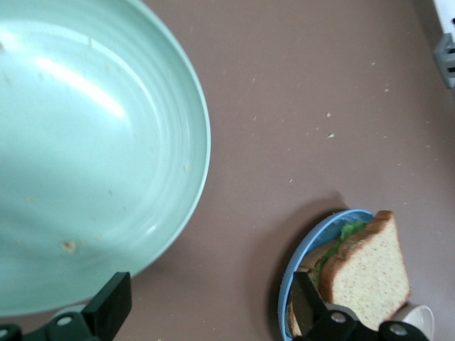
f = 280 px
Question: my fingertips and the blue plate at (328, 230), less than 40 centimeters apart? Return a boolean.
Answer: true

